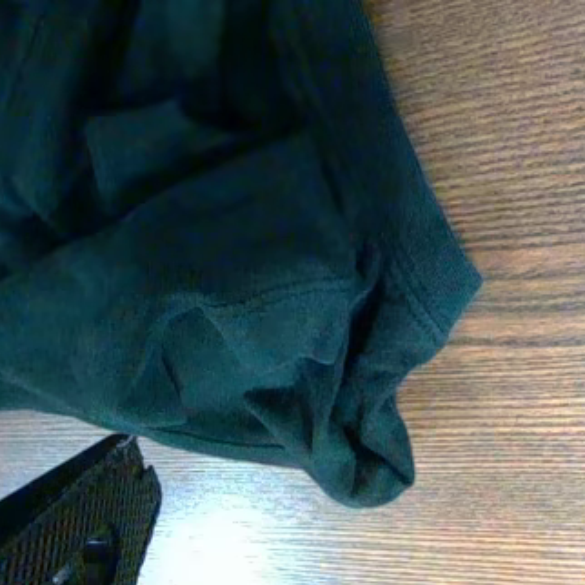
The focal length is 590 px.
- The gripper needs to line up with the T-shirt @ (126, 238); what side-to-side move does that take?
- 8 cm left
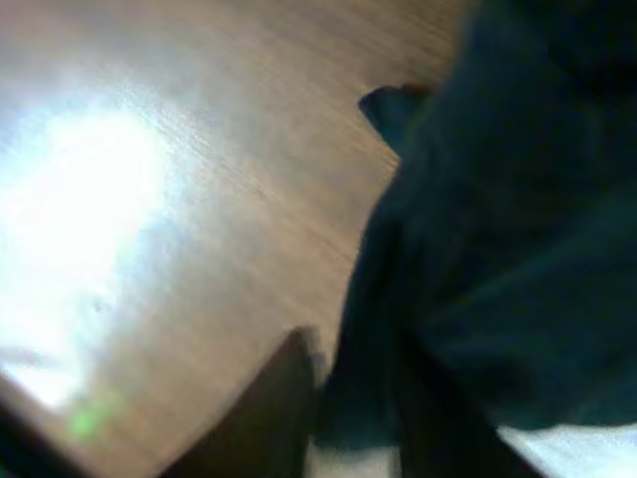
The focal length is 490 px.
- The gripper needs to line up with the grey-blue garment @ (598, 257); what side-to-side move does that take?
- 9 cm right
